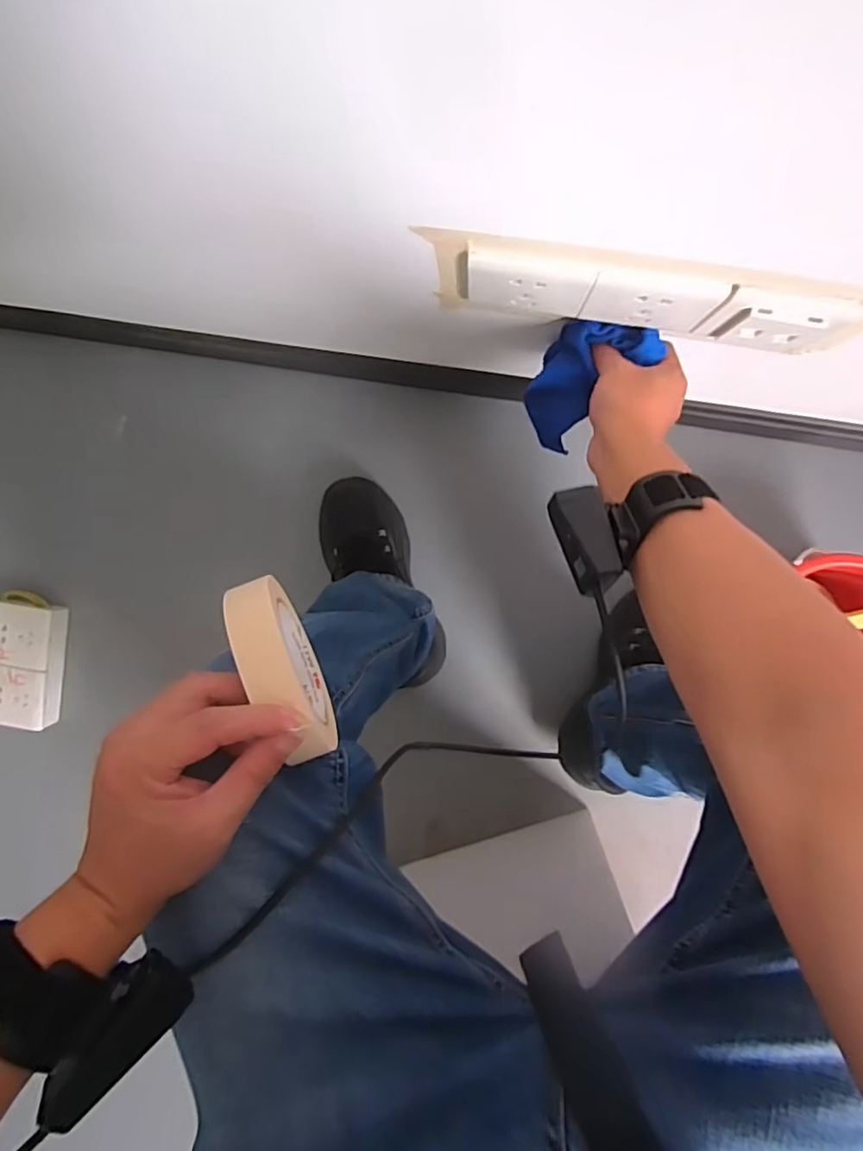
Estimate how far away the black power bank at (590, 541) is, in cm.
37.8
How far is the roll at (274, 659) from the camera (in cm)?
34.6
